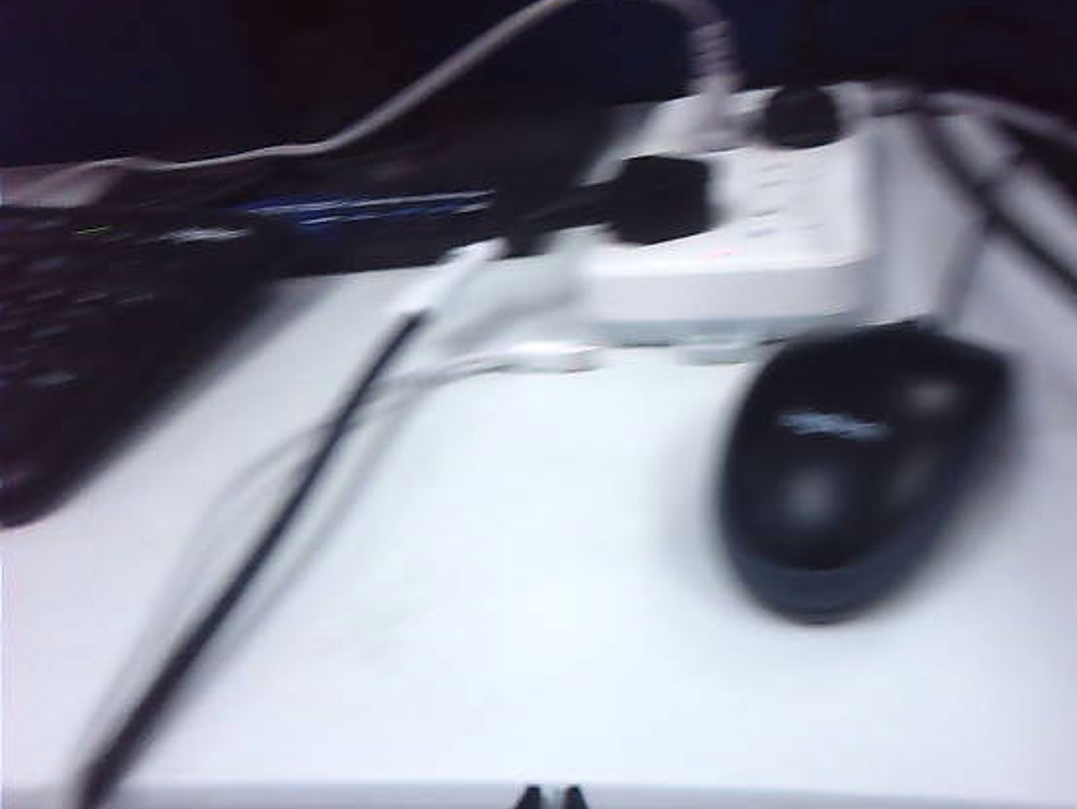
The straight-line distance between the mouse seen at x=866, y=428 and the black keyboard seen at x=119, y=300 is 24.4 cm.
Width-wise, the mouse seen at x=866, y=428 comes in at 5.1 cm.
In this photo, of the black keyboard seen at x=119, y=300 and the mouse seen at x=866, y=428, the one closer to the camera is the mouse.
